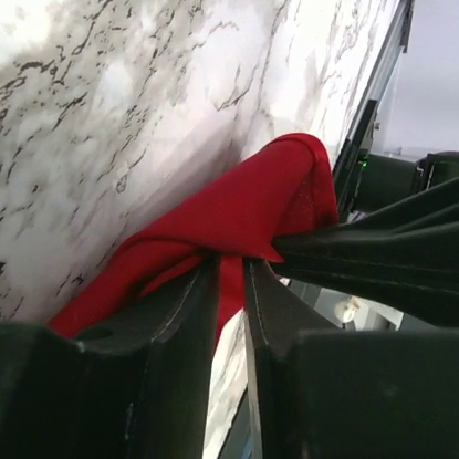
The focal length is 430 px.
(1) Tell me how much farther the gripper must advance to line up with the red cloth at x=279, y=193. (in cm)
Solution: Approx. 0.9 centimeters.
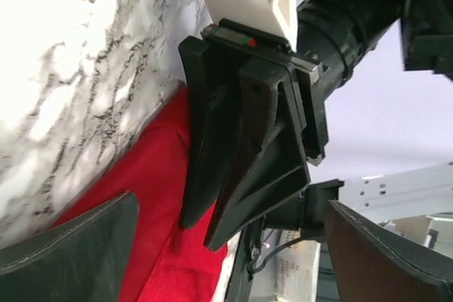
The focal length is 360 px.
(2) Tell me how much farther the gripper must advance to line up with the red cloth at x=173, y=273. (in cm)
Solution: Approx. 1.3 centimeters.
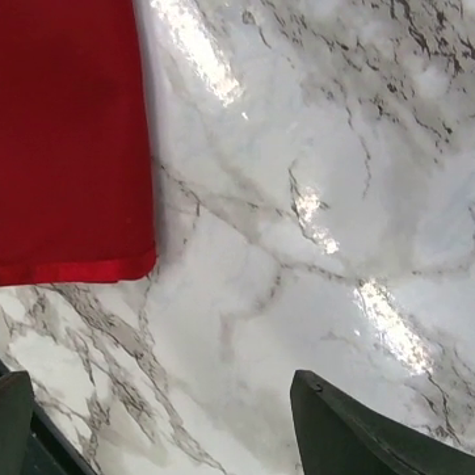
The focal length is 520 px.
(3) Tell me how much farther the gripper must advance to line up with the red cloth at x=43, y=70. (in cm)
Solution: Approx. 10.5 centimeters.
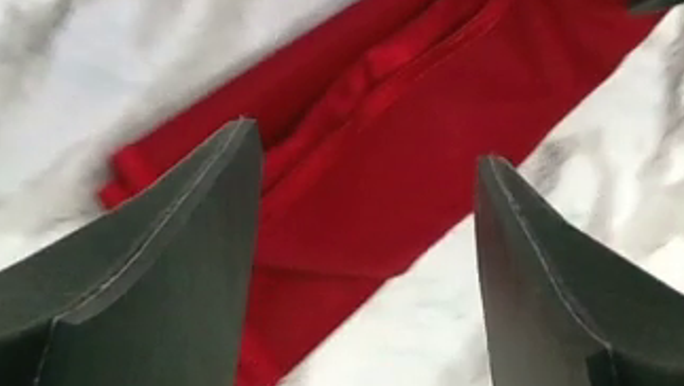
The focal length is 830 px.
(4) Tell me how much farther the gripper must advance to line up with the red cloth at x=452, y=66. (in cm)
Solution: Approx. 11.7 centimeters.
